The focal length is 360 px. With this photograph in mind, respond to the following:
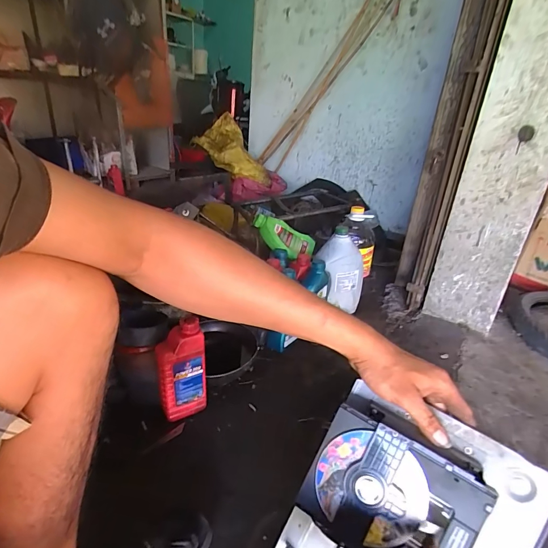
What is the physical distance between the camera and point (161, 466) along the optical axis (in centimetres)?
71.3

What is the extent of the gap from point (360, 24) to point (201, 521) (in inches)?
71.35

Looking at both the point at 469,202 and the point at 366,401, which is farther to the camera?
the point at 469,202

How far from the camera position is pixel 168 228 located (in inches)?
13.91

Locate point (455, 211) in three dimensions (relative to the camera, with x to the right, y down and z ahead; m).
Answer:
(0.573, -0.198, 1.125)

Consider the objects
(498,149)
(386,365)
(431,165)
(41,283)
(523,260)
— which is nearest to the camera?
(41,283)

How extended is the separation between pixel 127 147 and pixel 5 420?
2.383 m

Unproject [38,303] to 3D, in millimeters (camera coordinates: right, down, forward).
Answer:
(-176, 22, 265)

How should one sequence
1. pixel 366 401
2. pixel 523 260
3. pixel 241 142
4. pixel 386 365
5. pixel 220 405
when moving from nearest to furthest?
pixel 386 365
pixel 366 401
pixel 220 405
pixel 523 260
pixel 241 142

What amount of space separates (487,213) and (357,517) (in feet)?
3.204

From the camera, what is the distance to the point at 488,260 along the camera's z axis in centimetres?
109.3

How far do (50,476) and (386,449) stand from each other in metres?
0.331

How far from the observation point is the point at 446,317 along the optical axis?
4.043 ft

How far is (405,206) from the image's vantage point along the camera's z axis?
69.90 inches

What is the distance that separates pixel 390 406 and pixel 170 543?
1.304ft

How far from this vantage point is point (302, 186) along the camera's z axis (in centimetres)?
203.7

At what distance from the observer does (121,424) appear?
31.87 inches

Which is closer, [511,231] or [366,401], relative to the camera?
[366,401]

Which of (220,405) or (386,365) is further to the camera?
(220,405)

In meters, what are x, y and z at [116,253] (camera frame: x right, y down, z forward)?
(-0.142, -0.019, 0.320)

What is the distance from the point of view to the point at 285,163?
2.087m

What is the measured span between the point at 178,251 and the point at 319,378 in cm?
70.6

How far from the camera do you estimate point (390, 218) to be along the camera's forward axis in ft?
6.033
